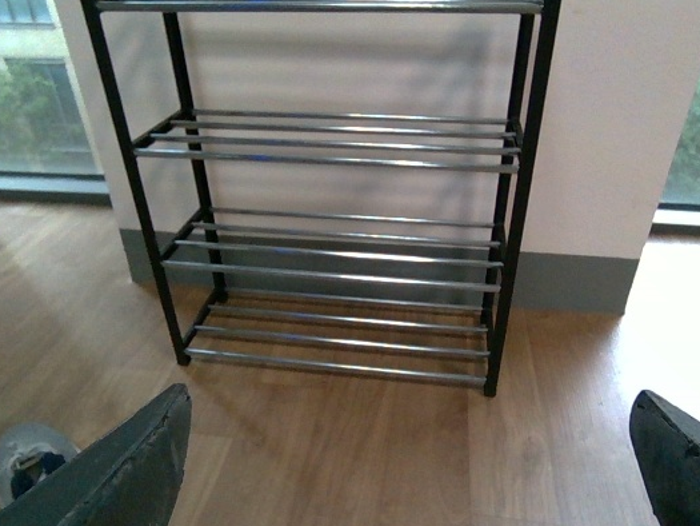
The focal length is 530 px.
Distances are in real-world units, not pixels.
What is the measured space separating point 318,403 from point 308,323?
7.81 inches

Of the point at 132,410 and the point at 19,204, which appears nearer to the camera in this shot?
the point at 132,410

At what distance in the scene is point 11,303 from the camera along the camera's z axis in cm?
104.5

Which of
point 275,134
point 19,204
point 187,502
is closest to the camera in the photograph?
point 187,502

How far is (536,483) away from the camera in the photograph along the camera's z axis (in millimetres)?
653

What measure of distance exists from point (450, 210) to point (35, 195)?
118.4 cm

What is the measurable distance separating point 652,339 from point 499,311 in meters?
0.378

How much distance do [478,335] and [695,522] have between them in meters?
0.861

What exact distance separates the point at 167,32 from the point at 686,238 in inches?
44.90

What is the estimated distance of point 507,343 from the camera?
2.904 feet

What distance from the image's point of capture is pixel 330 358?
875 millimetres

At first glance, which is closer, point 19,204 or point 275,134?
point 275,134

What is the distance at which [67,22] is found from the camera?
0.783 m

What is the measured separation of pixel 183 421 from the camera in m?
0.095

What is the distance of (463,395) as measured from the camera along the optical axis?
789mm

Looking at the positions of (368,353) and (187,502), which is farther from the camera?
(368,353)

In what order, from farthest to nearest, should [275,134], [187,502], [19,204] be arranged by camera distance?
[19,204] > [275,134] > [187,502]

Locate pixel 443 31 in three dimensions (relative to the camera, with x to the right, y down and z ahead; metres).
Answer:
(0.128, -0.316, 0.732)

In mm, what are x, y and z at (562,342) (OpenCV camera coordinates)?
(361, 135, 886)

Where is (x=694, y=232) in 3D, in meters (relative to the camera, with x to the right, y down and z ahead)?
(0.797, -0.070, 1.197)

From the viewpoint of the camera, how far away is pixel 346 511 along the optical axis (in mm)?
634

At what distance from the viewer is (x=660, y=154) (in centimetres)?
77.6

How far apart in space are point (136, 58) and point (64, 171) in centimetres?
83.8
